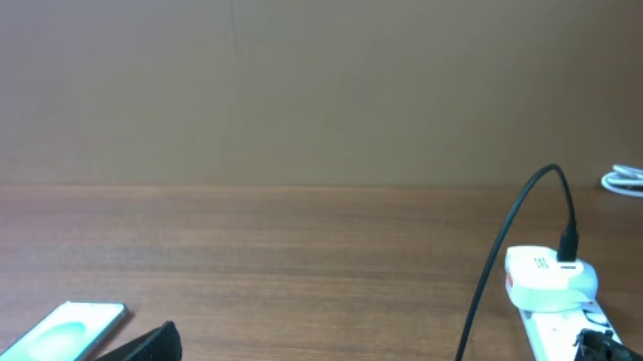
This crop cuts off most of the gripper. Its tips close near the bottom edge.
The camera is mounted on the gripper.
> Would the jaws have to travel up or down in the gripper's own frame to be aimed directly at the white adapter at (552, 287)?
It's down.
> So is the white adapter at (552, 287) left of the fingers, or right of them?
Confirmed: right.
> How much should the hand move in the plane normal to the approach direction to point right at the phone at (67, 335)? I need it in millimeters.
You'd move 267 mm left and 179 mm down.
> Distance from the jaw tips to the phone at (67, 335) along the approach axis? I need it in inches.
7.6 in from the fingertips.
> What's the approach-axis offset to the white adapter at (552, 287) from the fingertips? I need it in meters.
0.199 m ahead.
